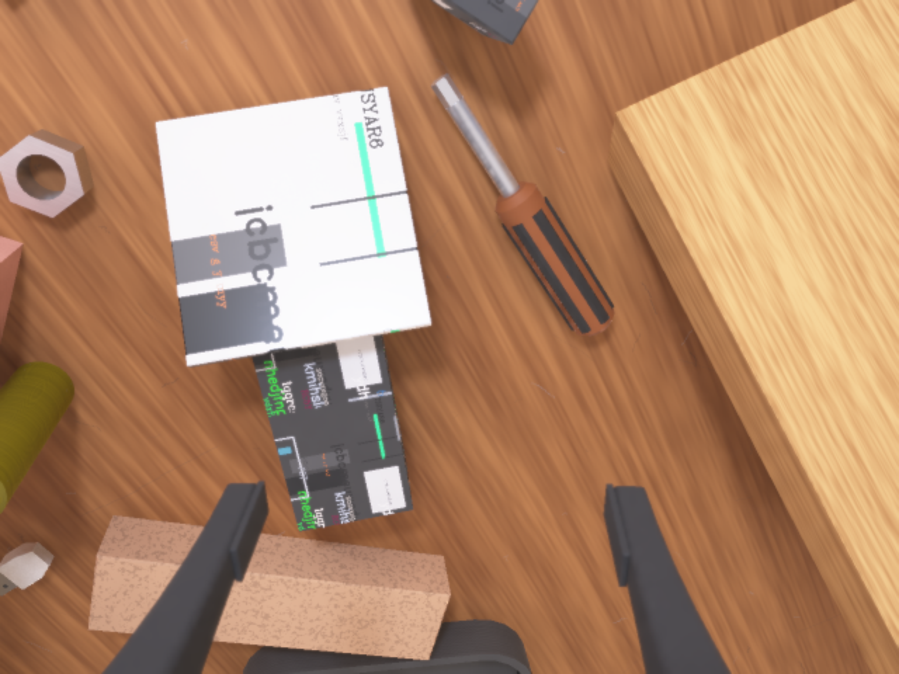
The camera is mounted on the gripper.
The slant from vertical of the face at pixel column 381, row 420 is 90°.
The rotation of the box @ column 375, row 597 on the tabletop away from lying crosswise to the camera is 15°.
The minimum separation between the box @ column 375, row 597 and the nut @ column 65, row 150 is 14.3 cm.
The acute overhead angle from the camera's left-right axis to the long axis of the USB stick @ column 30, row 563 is 32°.
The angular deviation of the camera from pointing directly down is 26°.
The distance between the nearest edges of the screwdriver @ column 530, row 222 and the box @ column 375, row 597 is 13.6 cm.
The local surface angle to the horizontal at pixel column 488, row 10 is 0°.
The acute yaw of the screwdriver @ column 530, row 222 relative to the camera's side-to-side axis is 56°.
